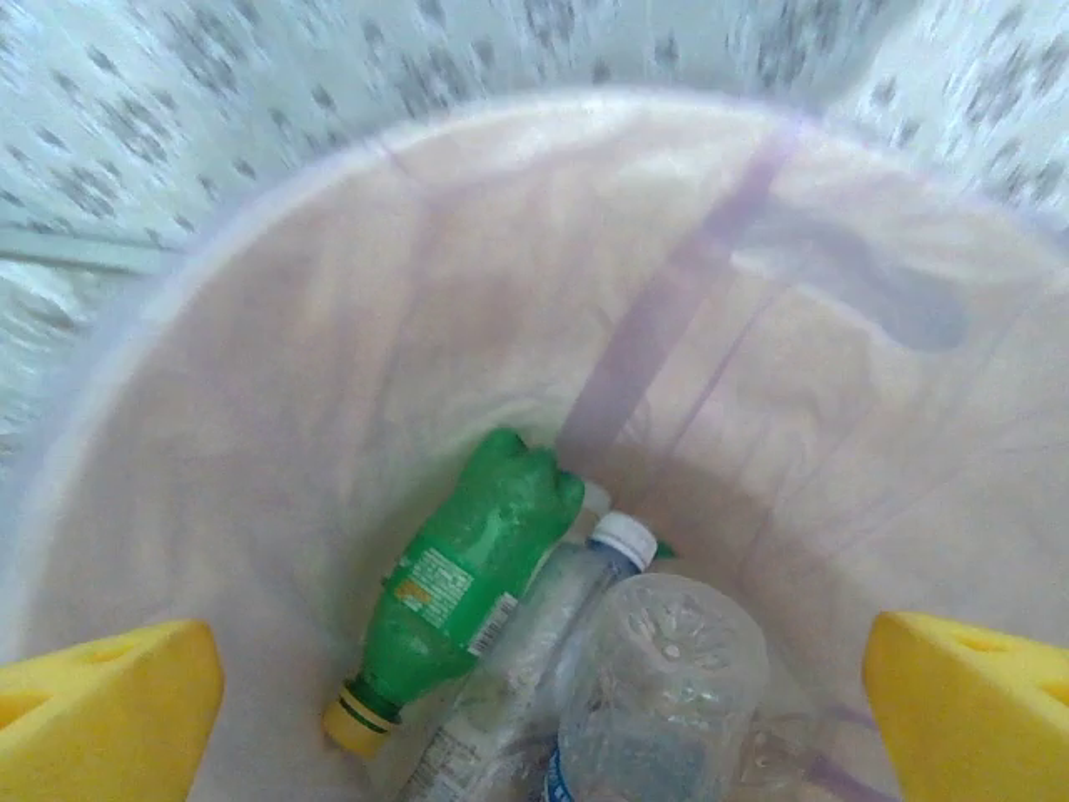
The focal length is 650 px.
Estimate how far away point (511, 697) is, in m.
0.283
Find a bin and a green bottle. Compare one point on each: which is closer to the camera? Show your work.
Bin: at (792, 343), depth ≈ 23.3 cm
Green bottle: at (458, 580), depth ≈ 29.9 cm
Comparison: 23.3 < 29.9
Answer: bin
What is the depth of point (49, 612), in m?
0.116
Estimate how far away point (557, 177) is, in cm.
18.5
